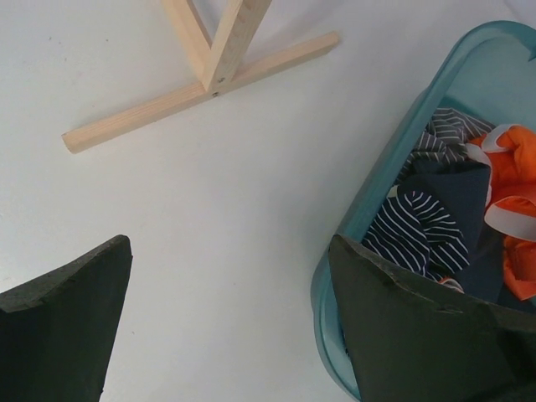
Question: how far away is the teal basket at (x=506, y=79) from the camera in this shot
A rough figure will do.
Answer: ~36 centimetres.

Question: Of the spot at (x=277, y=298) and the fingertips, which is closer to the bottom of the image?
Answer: The spot at (x=277, y=298).

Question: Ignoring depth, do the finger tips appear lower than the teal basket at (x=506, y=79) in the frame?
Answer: Yes.

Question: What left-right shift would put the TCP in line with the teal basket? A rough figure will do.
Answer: Right by 28 centimetres.

